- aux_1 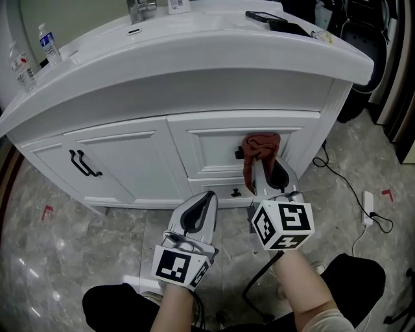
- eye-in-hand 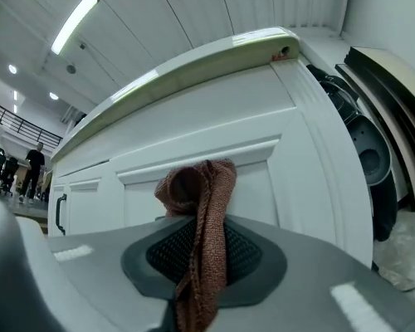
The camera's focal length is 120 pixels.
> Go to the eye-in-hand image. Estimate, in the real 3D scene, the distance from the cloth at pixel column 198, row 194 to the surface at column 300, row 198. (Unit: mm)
93 millimetres
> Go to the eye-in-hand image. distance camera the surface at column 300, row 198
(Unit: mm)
99 millimetres
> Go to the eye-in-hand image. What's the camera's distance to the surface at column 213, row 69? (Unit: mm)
157 millimetres
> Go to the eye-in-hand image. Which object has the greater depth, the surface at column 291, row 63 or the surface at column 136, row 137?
The surface at column 136, row 137
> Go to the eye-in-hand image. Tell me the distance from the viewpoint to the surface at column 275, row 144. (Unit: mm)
113 millimetres
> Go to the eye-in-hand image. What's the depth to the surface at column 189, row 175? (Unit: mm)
102 millimetres
